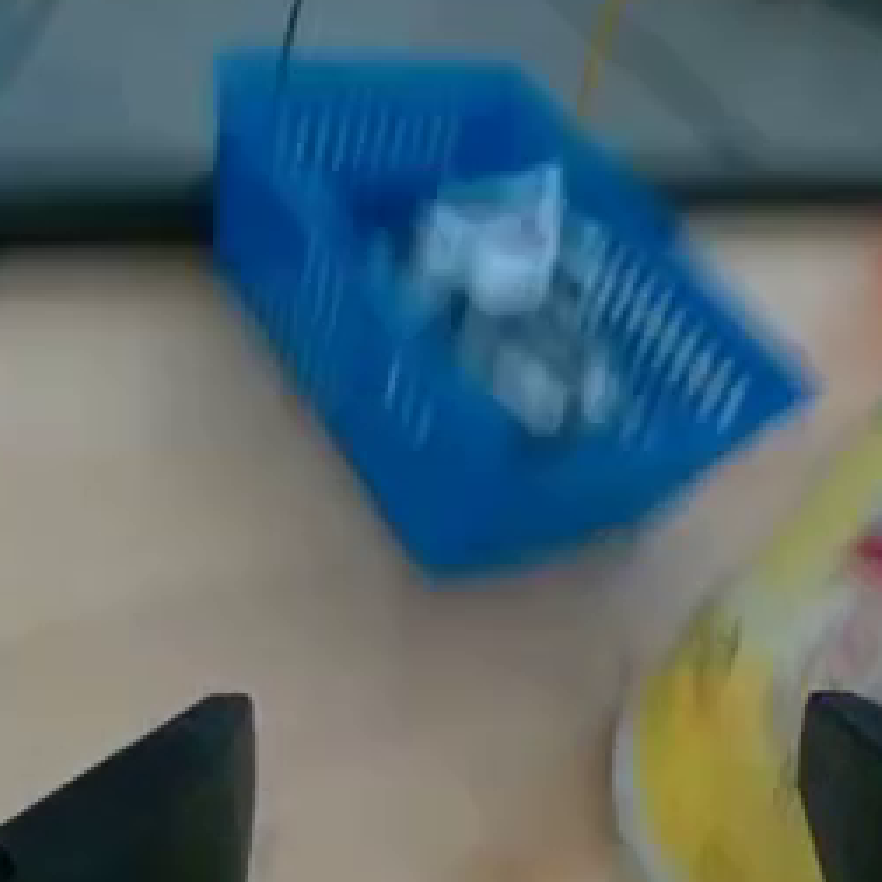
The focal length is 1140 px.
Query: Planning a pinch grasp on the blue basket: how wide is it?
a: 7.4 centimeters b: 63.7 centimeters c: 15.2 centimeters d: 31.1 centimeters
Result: c
